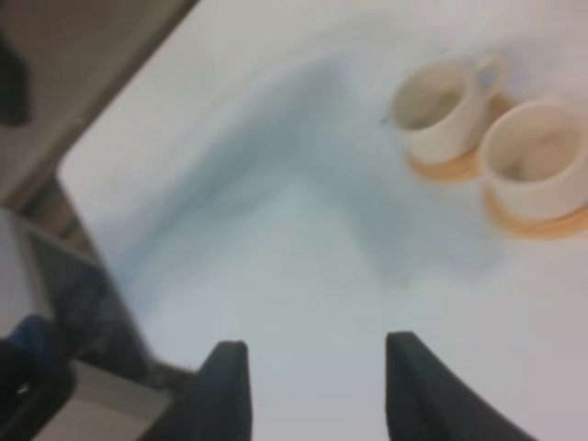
Q: Starting at the gripper's fingertips, how far do you go along each camera axis (x right, y down, z forward) to get to the cup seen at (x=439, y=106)? Answer in millimetres as x, y, z.
A: (100, -112, 282)
Q: I'm trying to figure out where the handle is compared to the tips of the gripper fingers. Can you give me x, y, z in millimetres? The axes follow the camera: x right, y down, z forward.
A: (137, -141, 275)
